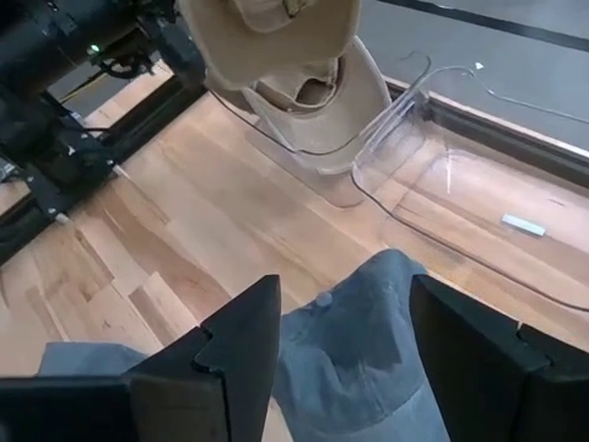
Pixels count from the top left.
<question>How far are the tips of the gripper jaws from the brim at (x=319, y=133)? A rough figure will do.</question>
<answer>38 cm</answer>
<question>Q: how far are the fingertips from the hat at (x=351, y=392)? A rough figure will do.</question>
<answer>22 cm</answer>
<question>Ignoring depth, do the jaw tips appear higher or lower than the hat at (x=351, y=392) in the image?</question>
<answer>higher</answer>
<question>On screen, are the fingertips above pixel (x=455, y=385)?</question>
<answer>yes</answer>
